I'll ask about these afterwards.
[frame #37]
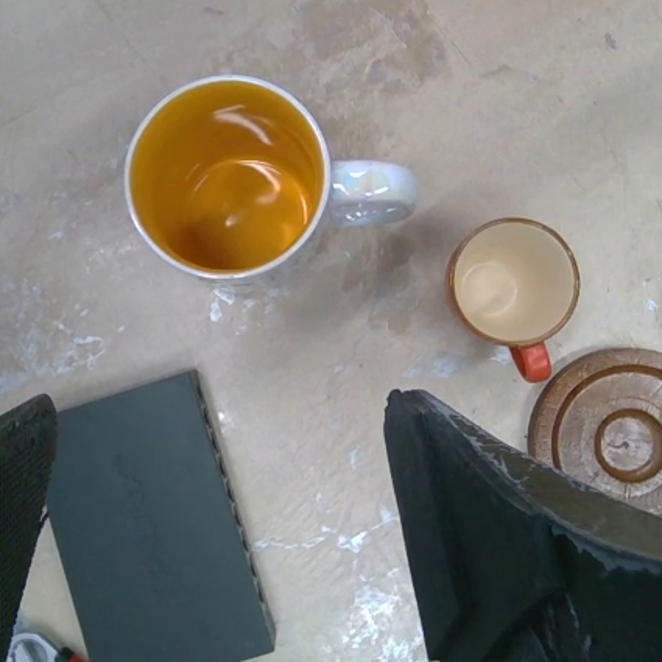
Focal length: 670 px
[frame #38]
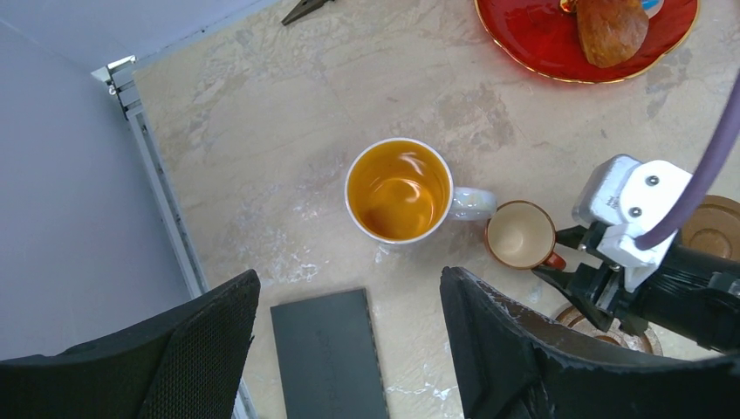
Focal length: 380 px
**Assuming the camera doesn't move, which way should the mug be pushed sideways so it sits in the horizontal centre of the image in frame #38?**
left

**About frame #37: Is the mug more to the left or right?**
right

